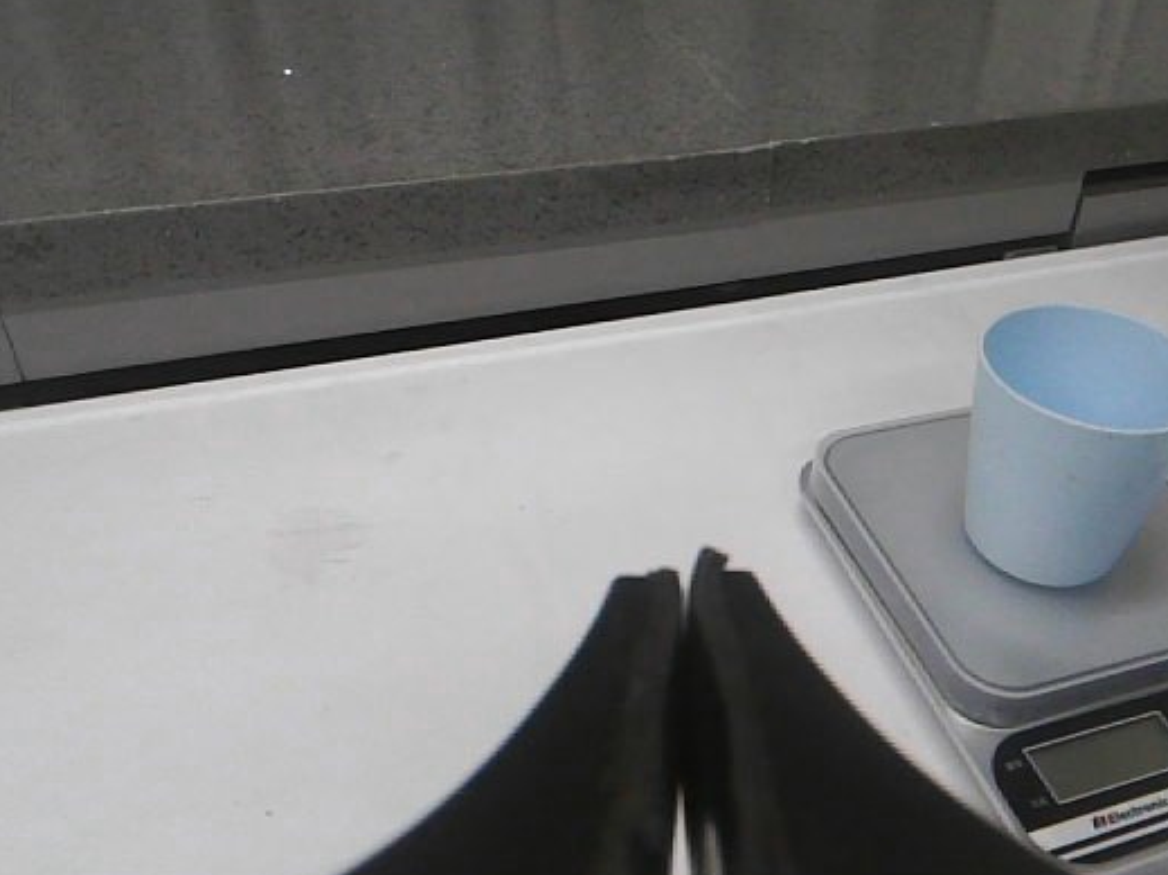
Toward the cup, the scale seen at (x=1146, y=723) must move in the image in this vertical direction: up.
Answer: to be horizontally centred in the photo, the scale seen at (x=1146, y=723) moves left.
